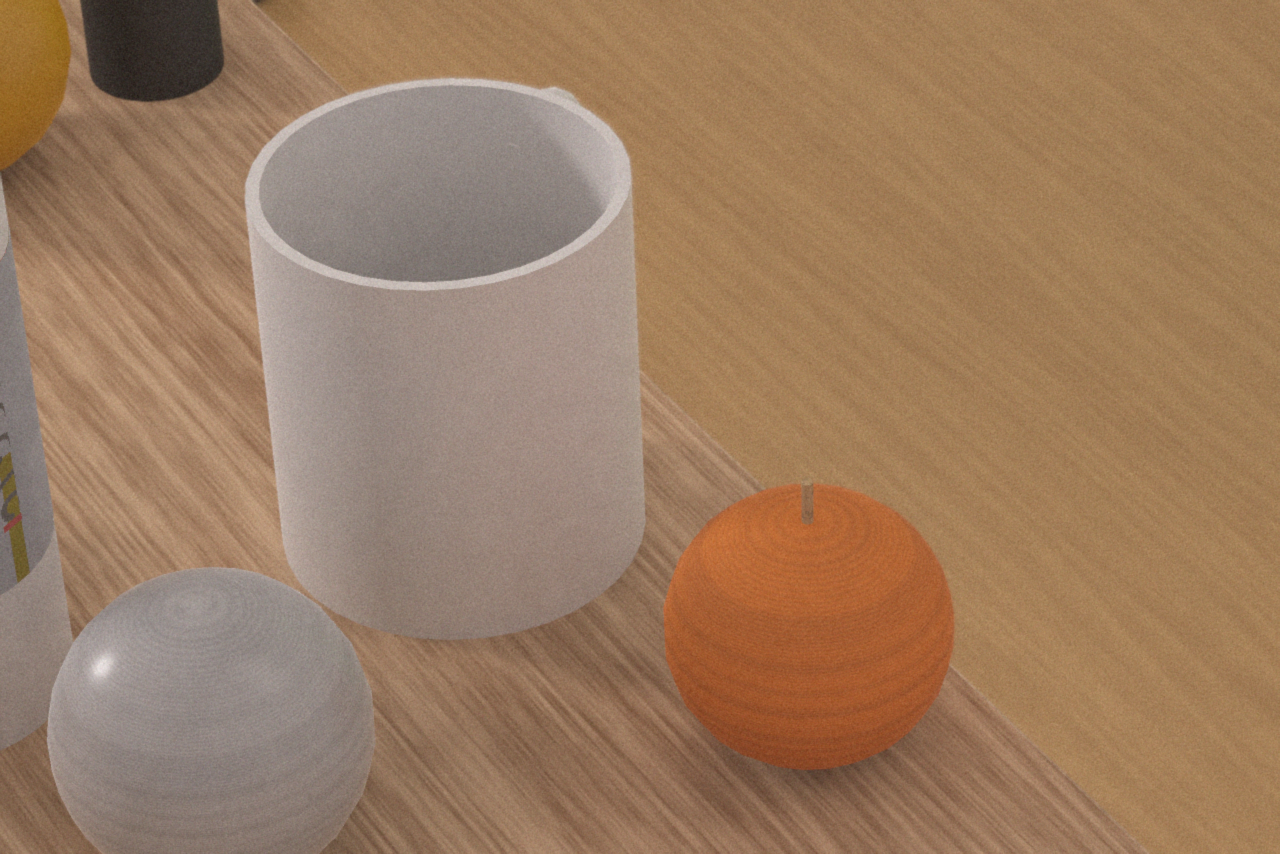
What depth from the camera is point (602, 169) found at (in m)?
0.870

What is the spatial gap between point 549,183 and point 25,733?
170 millimetres

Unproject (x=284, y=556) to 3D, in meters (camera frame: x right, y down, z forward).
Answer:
(-0.082, 0.030, 0.901)

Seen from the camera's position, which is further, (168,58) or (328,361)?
(168,58)

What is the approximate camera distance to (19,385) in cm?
81.4

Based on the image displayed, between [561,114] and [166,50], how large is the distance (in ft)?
0.690

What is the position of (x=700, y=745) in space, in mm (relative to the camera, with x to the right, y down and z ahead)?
(13, 68, 844)

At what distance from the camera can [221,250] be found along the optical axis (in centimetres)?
100.2

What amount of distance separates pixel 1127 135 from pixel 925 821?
147.5 cm

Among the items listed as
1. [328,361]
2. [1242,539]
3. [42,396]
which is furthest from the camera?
[1242,539]

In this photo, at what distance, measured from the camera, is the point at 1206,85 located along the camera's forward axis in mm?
2299

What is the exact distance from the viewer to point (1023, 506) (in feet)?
6.512

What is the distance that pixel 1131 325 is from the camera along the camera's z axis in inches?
82.99

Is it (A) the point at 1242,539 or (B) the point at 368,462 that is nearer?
(B) the point at 368,462

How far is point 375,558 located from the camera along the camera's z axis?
86.6 centimetres

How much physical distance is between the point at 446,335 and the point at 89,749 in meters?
0.118

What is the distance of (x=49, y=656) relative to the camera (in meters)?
0.851
